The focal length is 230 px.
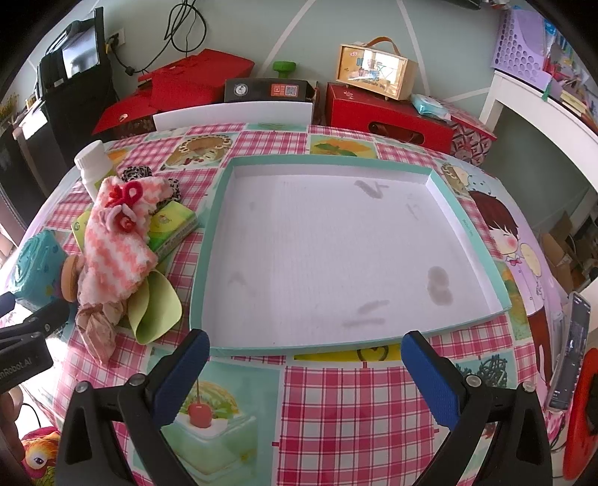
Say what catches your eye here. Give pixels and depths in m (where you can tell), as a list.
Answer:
- green sheet (159,307): 0.160 m
- sock (98,330)

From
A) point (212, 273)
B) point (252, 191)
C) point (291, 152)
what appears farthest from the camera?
point (291, 152)

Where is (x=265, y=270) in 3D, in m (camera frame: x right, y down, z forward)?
(-0.034, 0.006, 0.204)

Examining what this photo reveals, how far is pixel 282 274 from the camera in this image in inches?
7.99

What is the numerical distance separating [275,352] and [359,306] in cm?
8.2

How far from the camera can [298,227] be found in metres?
0.235

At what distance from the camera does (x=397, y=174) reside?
29.6 centimetres

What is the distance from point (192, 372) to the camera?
0.081 metres

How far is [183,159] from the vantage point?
31.8 cm

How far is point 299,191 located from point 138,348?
0.803 ft

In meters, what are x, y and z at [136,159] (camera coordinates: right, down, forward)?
(-0.323, -0.204, 0.326)

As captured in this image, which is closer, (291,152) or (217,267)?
(217,267)

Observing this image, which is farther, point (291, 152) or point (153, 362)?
point (291, 152)

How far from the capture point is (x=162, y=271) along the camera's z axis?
19.9cm

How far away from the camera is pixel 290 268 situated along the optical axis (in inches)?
8.16

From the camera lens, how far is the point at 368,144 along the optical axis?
36.2 cm

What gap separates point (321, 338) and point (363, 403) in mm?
62

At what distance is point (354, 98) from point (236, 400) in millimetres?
616
